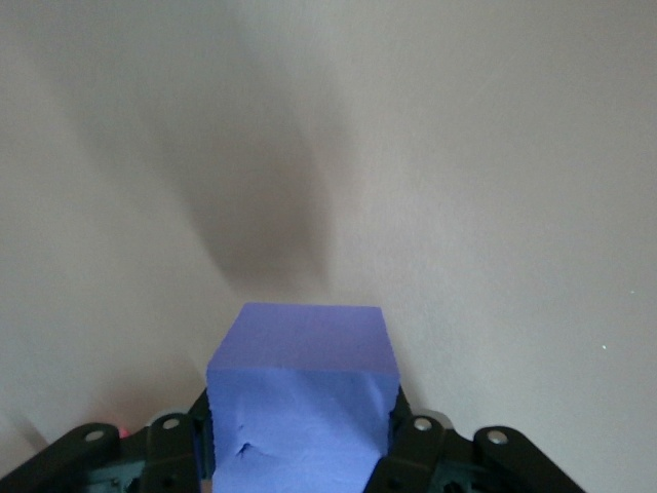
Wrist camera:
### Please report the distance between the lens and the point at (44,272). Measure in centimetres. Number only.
25.0

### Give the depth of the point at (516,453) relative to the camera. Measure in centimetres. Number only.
10.0

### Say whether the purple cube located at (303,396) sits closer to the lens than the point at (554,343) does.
yes

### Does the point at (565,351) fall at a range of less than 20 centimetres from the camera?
no

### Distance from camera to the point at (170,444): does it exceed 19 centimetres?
no

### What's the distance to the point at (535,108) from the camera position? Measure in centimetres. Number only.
22.0

